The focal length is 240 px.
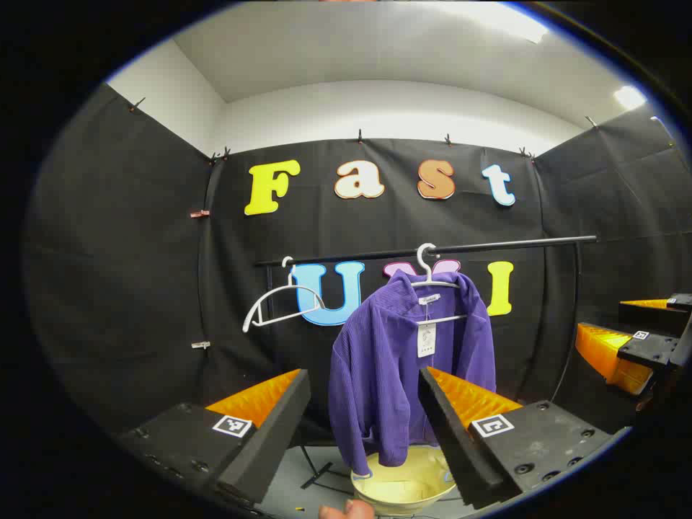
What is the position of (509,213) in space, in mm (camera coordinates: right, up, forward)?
(843, 280, 962)

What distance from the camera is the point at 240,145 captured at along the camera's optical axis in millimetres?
1135

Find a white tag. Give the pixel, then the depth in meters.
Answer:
(427,339), 0.504 meters

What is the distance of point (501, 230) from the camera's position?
0.964 m

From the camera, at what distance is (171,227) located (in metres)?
0.825

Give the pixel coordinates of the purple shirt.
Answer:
(400,360)

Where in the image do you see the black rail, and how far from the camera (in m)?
[516,244], 0.388 m

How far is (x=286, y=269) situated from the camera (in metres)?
1.013

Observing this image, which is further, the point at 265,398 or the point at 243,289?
the point at 243,289

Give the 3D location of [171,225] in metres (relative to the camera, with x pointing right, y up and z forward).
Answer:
(-0.803, 0.177, 0.828)

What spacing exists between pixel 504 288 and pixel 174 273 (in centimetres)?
156.7

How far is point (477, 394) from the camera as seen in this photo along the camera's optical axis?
0.293 feet

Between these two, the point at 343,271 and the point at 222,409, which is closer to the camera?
the point at 222,409

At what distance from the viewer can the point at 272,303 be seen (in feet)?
3.284

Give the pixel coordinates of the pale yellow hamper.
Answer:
(400, 486)

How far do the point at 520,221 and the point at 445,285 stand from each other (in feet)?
2.869

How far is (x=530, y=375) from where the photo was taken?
0.892m

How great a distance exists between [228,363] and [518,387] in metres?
1.673

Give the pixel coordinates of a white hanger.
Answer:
(424,256)

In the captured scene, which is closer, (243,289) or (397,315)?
(397,315)

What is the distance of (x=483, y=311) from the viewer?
1.497 feet

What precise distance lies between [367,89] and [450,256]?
1.400 m
